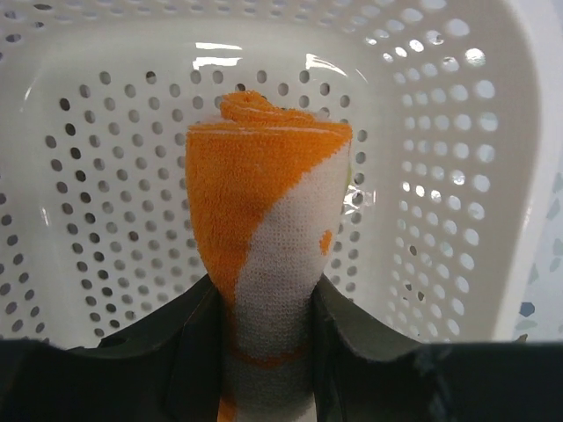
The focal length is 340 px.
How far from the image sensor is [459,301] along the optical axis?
0.494ft

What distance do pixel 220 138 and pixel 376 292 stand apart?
15.9 centimetres

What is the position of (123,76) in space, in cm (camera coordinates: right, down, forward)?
(-7.6, -6.4, 15.9)

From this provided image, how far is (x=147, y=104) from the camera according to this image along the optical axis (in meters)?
0.17

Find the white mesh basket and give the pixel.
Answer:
[457,157]

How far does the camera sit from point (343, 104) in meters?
0.17

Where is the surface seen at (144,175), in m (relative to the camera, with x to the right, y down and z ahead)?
(-0.074, -0.020, 0.179)

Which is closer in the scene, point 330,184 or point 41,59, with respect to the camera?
point 330,184

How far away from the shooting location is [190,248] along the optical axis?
0.20m

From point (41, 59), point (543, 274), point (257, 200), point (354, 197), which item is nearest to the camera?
point (257, 200)

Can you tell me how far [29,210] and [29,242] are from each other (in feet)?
0.06

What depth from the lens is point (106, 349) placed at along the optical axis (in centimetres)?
6.2

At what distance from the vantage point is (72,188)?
0.17 meters

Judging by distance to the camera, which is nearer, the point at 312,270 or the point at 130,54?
the point at 312,270

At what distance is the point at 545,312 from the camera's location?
0.822 ft

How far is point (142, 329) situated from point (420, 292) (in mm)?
145

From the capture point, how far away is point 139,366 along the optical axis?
0.05 m

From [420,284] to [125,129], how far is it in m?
0.17
